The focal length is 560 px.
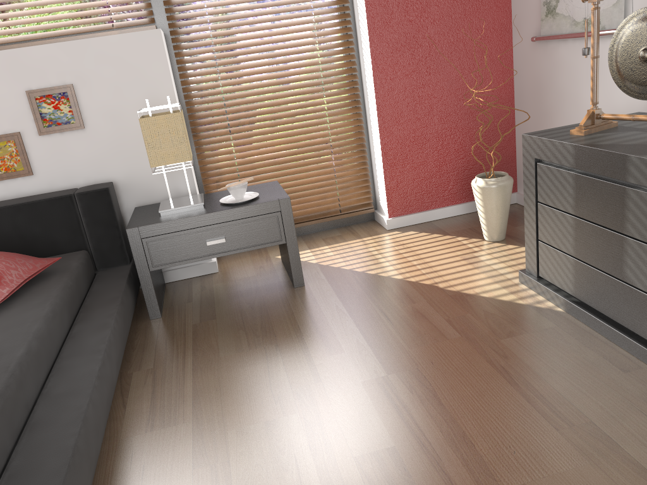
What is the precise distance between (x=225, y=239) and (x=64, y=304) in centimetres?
70

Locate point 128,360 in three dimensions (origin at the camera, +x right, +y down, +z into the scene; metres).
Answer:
(-0.74, 0.45, 2.14)

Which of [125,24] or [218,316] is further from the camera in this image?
[125,24]

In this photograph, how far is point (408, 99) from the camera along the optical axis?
2.99m

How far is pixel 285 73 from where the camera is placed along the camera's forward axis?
9.81 ft

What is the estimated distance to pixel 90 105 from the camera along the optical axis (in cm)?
257

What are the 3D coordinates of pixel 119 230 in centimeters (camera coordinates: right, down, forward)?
(-94, -6, 257)

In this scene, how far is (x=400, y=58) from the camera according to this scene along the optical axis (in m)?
2.92

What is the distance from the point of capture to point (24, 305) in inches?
77.6

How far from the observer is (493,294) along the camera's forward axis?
87.4 inches

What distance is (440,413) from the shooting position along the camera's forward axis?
1573 mm

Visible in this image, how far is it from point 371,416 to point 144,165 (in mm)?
1715

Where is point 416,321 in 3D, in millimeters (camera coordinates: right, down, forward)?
(347, 297, 2101)

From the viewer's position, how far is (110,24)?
2746mm

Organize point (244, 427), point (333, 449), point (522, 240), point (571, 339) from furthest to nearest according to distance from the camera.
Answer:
point (522, 240), point (571, 339), point (244, 427), point (333, 449)

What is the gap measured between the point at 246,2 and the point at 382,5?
2.26 ft

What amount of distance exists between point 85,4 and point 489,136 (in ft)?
7.21

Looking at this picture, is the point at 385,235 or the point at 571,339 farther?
the point at 385,235

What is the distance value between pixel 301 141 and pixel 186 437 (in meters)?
1.93

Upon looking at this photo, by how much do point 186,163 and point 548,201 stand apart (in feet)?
5.45

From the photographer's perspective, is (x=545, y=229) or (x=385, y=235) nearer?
(x=545, y=229)

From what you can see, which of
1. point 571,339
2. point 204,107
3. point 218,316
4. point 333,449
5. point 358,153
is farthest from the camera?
point 358,153

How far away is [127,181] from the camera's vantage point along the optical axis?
8.86 feet
